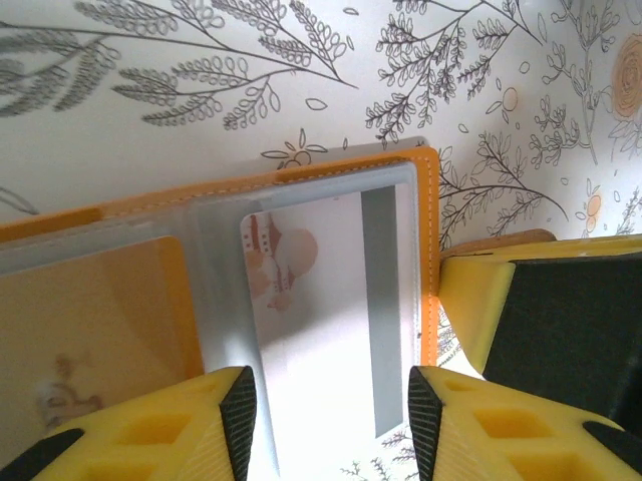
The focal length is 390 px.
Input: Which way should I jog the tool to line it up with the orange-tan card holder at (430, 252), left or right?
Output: right
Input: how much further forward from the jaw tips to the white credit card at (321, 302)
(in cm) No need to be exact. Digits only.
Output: 2
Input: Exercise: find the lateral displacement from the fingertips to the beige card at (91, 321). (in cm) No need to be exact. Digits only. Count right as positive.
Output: -5
